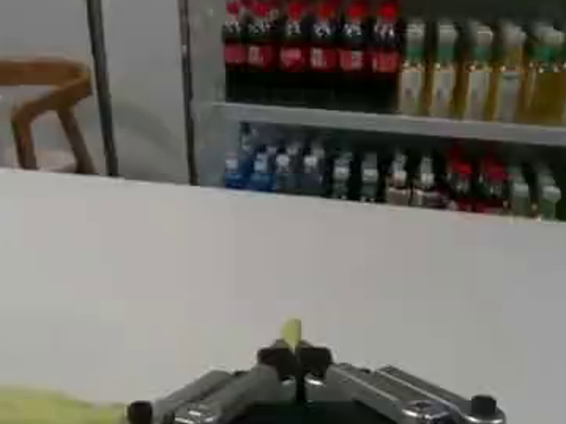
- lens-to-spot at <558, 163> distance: 1.33 meters
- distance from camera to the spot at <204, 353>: 0.34 meters
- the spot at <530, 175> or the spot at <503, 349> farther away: the spot at <530, 175>
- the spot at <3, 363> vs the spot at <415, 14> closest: the spot at <3, 363>
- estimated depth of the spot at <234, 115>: 1.33 meters
